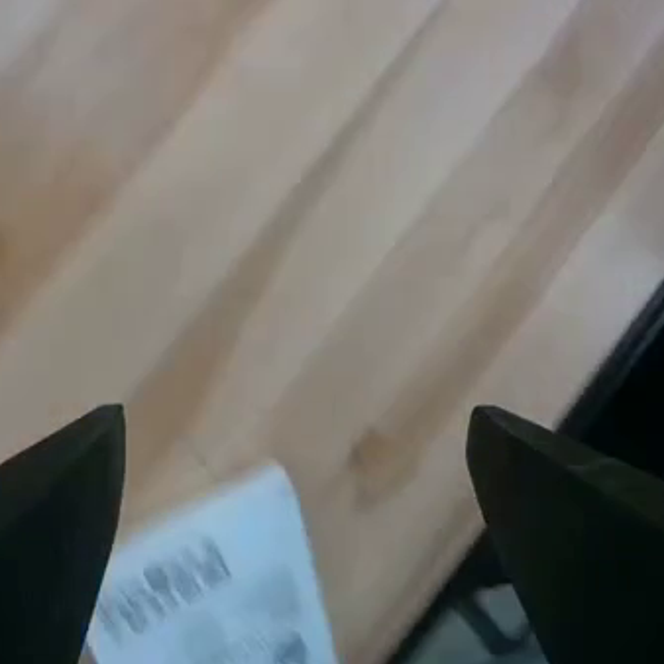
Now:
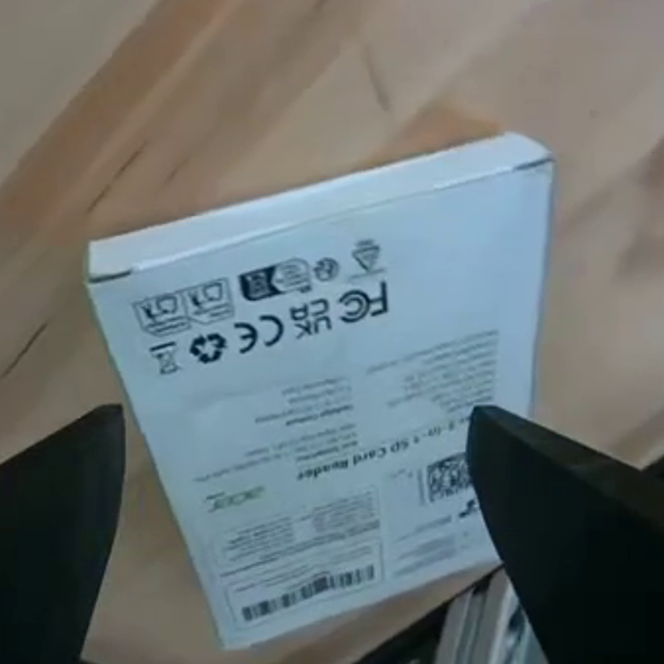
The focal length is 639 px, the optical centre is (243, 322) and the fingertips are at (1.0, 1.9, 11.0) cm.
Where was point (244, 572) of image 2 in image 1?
out of view
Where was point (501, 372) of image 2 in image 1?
[299, 587]
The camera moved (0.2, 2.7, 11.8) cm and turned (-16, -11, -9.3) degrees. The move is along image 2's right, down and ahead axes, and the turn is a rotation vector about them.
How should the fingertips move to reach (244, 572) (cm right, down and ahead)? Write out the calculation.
Match in image 1: out of view, so can't triangulate
Depth by eye ≈ 15.2 cm
Right of the camera = (x - centre x) · depth / focal length = (244 - 243) · 15.2 / 639 = 0.0 cm
Down from the camera = (y - centre y) · depth / focal length = (572 - 322) · 15.2 / 639 = 5.9 cm
Offset = (right, down, depth) - fingertips = (0.0, 5.9, 15.2) - (1.0, 1.9, 11.0) = (-1.0, 4.0, 4.2) cm
Would the fingertips close on that exact spot? no
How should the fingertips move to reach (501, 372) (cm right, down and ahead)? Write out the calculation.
Match in image 1: (299, 587)
Lens distortion: small
With the camera's turn undone = (299, 587) rotated by (16, 11, 9.3) degrees = (389, 415)
Parallax in x = 389 - 501 = -112 px
Pixels from centre = 389 - 243 = 146 px
Depth = (focal length · move right - pixels from centre · move ahead) / parallax = (639 · 0.2 - 146 · 11.8) / (-112) = (127.8 - 1722.8) / (-112) = -1595 / (-112) = 14.2 cm
Right of the camera = (x - centre x) · depth / focal length = (501 - 243) · 14.2 / 639 = 5.7 cm
Down from the camera = (y - centre y) · depth / focal length = (372 - 322) · 14.2 / 639 = 1.1 cm
Offset = (right, down, depth) - fingertips = (5.7, 1.1, 14.2) - (1.0, 1.9, 11.0) = (4.7, -0.8, 3.2) cm
Would the fingertips close on that exact spot? no
